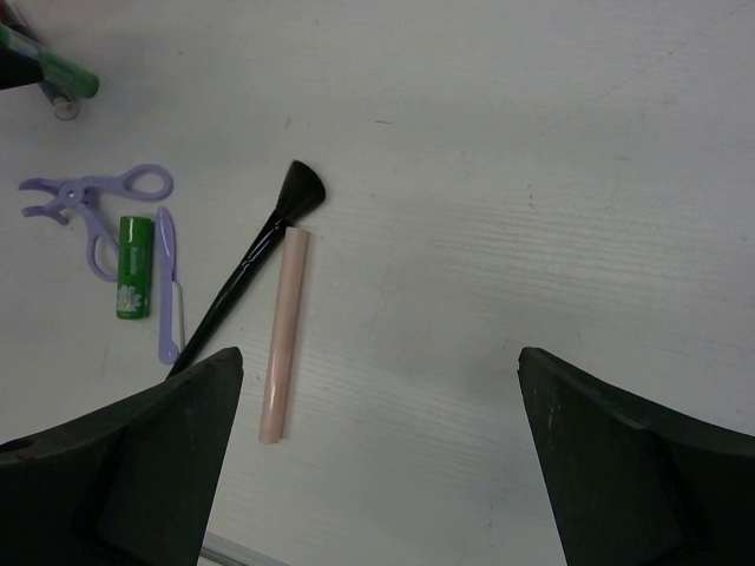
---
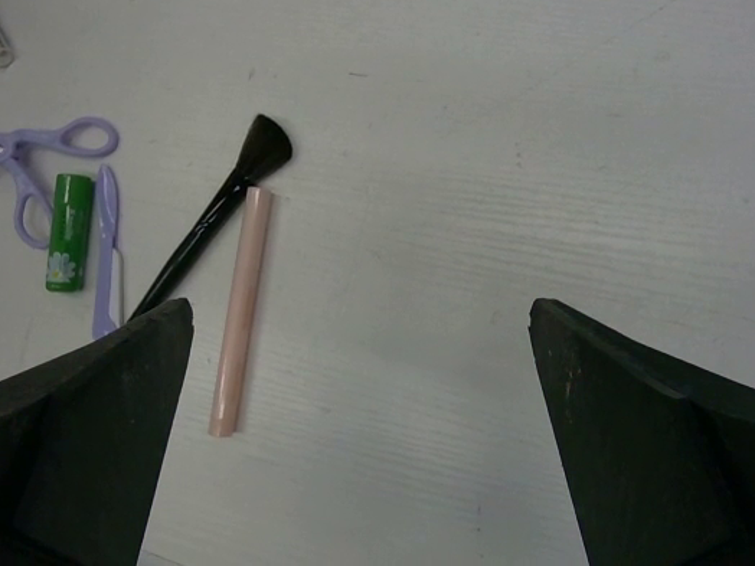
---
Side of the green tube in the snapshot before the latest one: left.
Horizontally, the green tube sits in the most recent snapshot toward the left.
